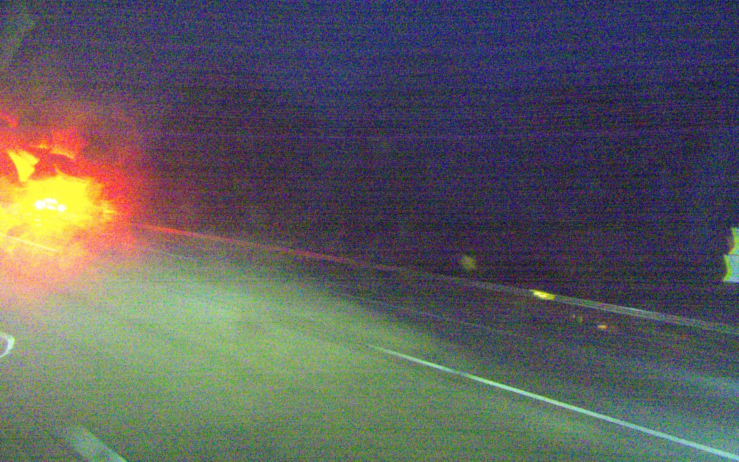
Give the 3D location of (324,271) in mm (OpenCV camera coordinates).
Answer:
(-2900, 1790, 23717)

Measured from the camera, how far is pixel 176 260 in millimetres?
13683

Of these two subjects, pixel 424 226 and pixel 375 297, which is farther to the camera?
pixel 424 226

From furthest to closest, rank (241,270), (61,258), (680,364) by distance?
(241,270) → (61,258) → (680,364)

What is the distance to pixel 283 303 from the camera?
8.32 metres

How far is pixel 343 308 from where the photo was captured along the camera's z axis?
8836 mm

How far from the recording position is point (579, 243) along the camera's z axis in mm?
24318

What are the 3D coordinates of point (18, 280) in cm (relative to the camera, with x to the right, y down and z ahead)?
(-646, 70, 695)

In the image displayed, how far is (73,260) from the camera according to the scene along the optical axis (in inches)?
412

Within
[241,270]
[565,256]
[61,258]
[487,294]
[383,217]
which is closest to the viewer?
[61,258]

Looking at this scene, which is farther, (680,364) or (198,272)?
(198,272)

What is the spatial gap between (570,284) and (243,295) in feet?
79.0

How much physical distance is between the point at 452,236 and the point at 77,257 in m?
28.9

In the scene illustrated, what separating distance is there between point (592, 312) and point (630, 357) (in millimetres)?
9658

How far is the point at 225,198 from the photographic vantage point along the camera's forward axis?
48918 millimetres

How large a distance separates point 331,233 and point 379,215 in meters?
6.75

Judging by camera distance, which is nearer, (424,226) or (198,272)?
(198,272)

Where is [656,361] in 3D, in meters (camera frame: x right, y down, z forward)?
(5.89, 2.38, 7.83)

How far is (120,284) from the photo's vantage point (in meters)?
7.81

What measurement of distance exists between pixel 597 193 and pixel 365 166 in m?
25.2

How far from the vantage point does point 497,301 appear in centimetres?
1812

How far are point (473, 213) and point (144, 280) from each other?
23019 millimetres

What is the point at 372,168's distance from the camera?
27.0 metres
